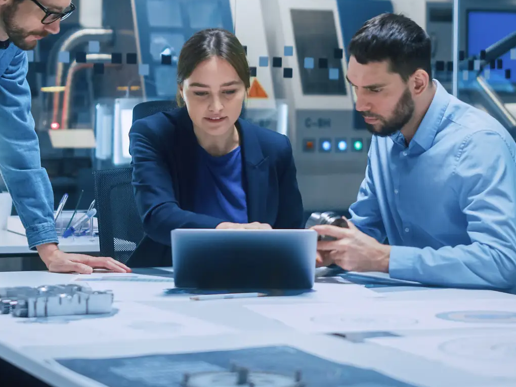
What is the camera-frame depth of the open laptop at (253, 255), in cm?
218.0
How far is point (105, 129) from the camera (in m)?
4.637
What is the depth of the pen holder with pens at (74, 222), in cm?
385.4
